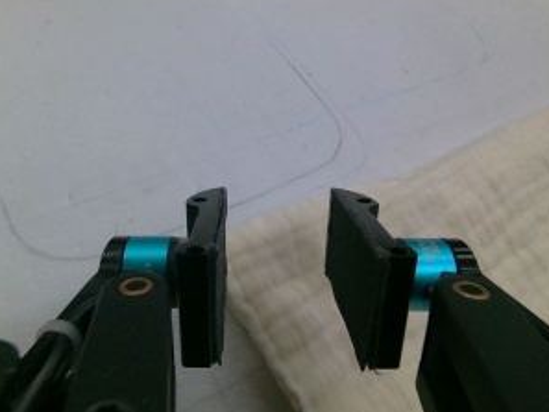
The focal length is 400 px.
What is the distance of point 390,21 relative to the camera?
25.2 centimetres

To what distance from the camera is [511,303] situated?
0.228ft

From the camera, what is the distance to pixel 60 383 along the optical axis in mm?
56

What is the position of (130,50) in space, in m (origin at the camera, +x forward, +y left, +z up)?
(0.193, 0.072, 0.077)

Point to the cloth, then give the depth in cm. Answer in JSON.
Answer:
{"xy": [512, 194], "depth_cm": 18.8}

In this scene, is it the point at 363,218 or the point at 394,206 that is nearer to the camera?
the point at 363,218

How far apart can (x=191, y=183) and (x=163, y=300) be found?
3.80 inches

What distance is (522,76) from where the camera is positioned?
0.244 metres

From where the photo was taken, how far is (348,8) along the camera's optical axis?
252 mm

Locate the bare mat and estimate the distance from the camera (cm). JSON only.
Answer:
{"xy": [76, 93], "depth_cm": 17.1}

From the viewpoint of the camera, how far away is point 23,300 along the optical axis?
119 mm

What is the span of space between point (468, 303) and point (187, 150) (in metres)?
0.125

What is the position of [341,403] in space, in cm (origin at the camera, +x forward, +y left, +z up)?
(12.3, -2.0, -5.9)

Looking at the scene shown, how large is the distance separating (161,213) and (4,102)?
88mm

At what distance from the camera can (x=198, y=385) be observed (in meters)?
0.117

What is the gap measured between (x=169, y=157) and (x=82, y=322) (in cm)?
10.4

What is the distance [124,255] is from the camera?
0.078 metres

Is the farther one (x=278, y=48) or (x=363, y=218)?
(x=278, y=48)

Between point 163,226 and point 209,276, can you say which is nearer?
point 209,276
